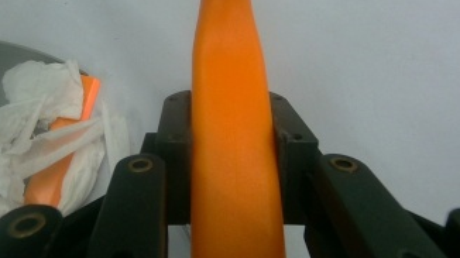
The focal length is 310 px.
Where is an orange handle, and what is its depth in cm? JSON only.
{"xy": [236, 199], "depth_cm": 7.4}
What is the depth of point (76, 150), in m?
0.160
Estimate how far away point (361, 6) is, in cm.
20.2
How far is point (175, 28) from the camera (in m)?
0.199
